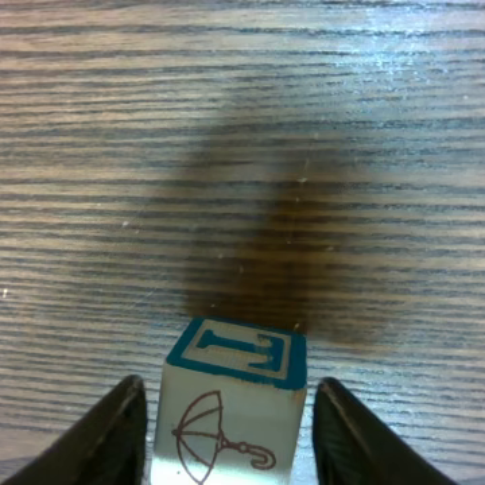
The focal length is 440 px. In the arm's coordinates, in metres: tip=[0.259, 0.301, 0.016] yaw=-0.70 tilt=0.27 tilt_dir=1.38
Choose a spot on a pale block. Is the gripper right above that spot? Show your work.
Pale block: pixel (233, 390)
Going straight down, the gripper lands at: (227, 401)
Offset right in the picture ≈ 0.002 m
Offset up in the picture ≈ 0.008 m
Picture right, in the arm's axes = (cos(yaw), sin(yaw)) = (cos(-0.70), sin(-0.70)) = (0.765, -0.644)
Picture up, in the arm's axes = (-sin(yaw), cos(yaw)) = (0.644, 0.765)
Move = offset right * picture right + offset up * picture up = 0.002 * (0.765, -0.644) + 0.008 * (0.644, 0.765) = (0.007, 0.005) m
New position = tip + move = (0.259, 0.301) + (0.007, 0.005) = (0.266, 0.306) m
Distance to move = sqrt(0.007^2 + 0.005^2) = 0.009 m
Lined up (within 0.02 m)? 0.009 < 0.02, so yes
